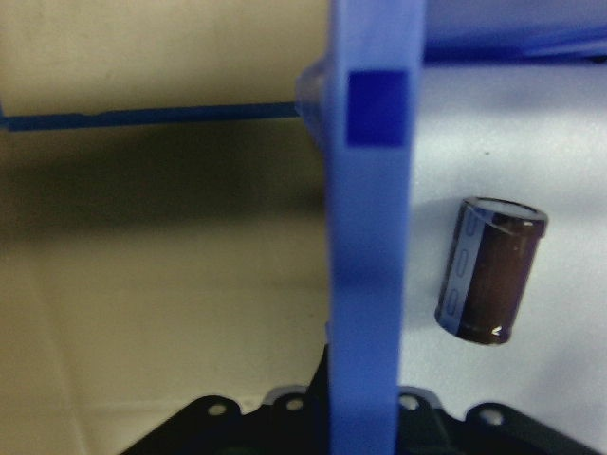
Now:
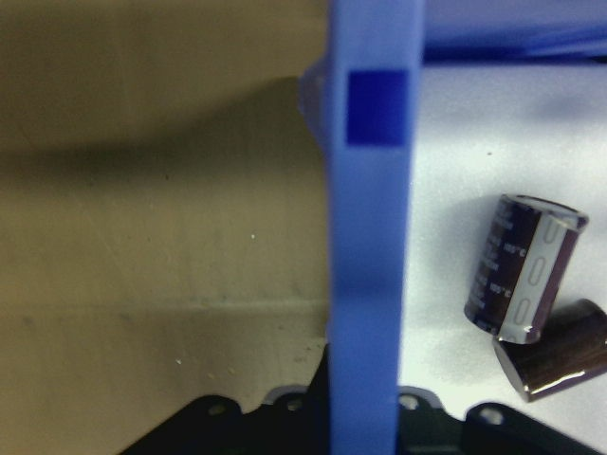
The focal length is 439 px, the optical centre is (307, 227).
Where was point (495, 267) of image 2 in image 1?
moved
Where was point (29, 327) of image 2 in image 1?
hidden
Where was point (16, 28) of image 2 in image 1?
[285, 232]
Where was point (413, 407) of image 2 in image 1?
on the gripper
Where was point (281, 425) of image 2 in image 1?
on the gripper
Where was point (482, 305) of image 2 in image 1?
moved
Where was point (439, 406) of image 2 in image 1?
on the gripper
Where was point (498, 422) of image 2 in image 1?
on the gripper
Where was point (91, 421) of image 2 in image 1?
out of view
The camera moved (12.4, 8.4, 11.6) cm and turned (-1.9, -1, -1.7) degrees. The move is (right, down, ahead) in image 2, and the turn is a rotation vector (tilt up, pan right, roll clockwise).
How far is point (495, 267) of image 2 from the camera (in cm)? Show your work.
In image 1: it moved, so can't triangulate
Estimated depth ≈ 23.0 cm
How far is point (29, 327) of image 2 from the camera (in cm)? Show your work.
In image 1: hidden, so can't triangulate
Estimated depth ≈ 26.1 cm
